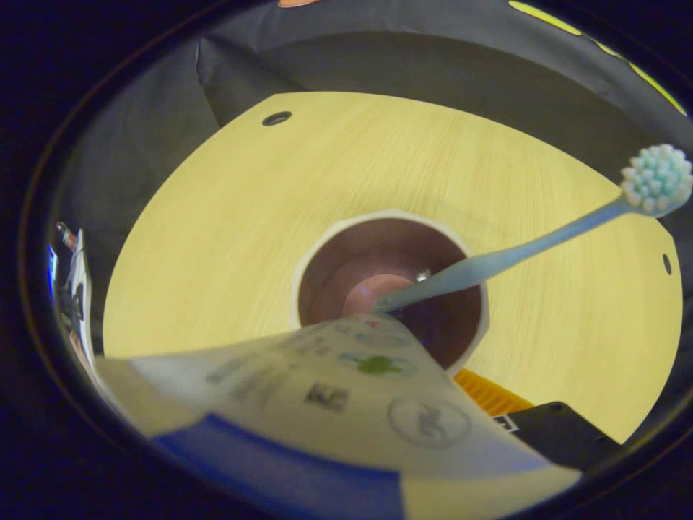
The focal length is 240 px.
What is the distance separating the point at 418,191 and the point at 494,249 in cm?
10.8

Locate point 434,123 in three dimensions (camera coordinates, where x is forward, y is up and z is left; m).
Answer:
(0.282, 0.244, -0.122)

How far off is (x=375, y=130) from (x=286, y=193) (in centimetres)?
16.7

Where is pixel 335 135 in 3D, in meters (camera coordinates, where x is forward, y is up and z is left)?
(0.289, 0.202, 0.026)

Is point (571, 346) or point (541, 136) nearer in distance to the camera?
point (571, 346)

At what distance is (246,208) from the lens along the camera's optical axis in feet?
0.838

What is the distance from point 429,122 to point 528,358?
38.5 centimetres

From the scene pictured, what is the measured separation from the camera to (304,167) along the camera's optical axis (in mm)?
268

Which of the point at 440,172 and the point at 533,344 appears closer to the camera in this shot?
the point at 533,344

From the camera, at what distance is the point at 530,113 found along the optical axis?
0.697 ft

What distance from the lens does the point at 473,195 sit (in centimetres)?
22.3

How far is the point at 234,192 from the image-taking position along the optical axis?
10.67 inches

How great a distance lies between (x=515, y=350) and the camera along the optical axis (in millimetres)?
155

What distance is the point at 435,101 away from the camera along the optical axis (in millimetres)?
300

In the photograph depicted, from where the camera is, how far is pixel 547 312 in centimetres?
16.1

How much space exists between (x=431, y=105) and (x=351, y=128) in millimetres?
169

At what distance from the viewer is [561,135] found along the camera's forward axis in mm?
206

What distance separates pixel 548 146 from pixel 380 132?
31.7cm

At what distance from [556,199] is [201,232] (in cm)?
47.8

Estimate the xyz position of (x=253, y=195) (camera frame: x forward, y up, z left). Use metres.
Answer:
(0.262, 0.090, 0.119)
